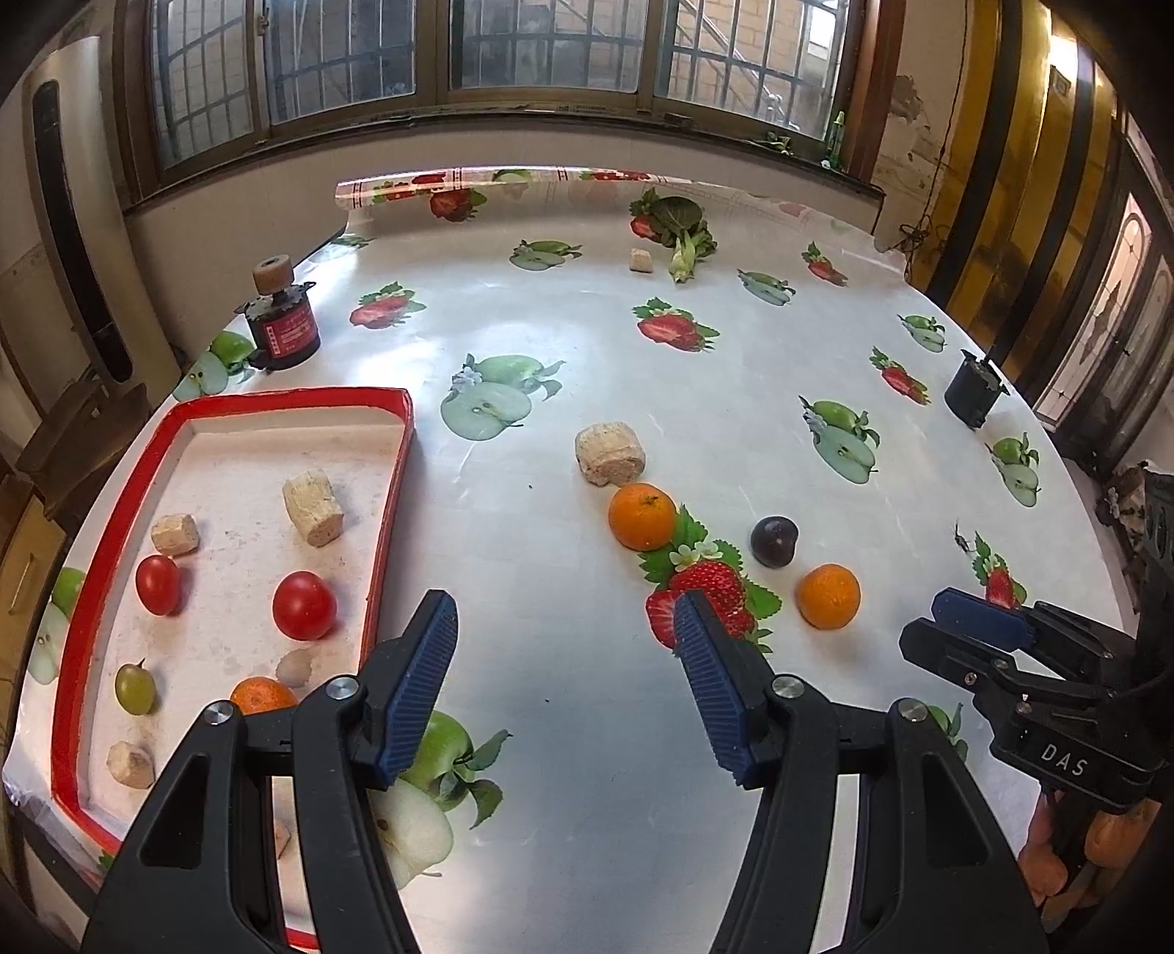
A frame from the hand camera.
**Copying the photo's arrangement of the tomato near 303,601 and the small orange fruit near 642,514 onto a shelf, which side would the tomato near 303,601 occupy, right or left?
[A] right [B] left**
B

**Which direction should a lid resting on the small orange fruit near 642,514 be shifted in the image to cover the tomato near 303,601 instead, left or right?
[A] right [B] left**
B

